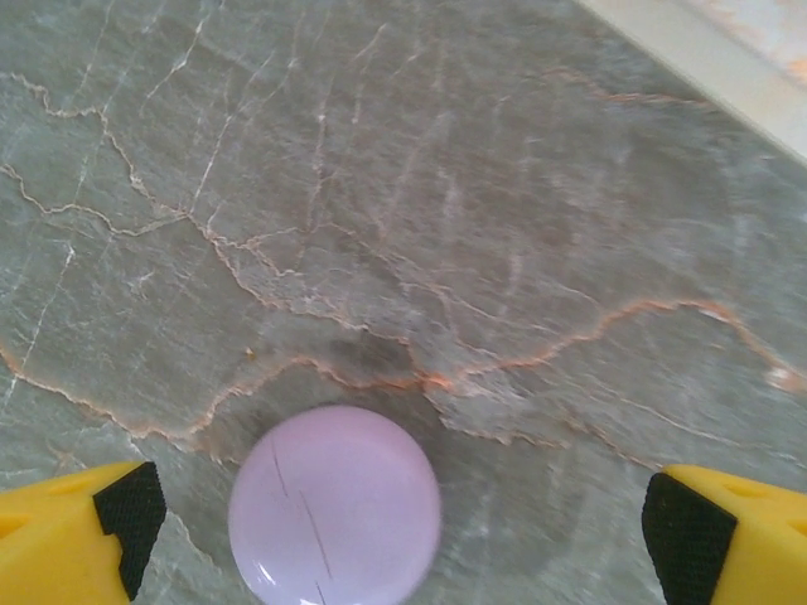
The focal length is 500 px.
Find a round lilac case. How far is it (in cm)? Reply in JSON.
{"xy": [334, 503], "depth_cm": 11.1}
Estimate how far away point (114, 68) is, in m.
0.141
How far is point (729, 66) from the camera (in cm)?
15.0
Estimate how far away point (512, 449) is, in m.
0.132
